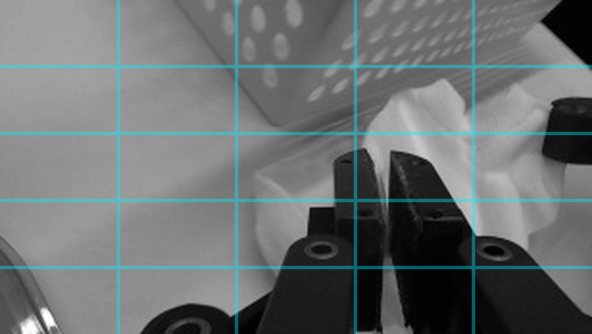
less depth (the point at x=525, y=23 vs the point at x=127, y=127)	the point at x=127, y=127
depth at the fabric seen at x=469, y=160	15.9 cm
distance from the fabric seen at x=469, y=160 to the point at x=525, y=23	19.6 cm
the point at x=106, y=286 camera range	13.0 cm
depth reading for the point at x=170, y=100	17.6 cm
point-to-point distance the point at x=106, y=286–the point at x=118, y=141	5.4 cm
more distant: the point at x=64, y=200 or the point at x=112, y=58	the point at x=112, y=58
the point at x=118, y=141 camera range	15.8 cm
